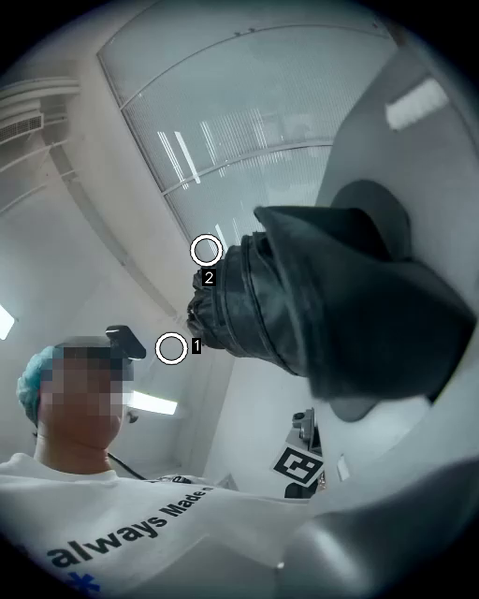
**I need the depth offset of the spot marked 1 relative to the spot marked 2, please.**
3.3 feet behind.

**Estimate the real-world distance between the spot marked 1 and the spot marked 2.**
~7.9 feet

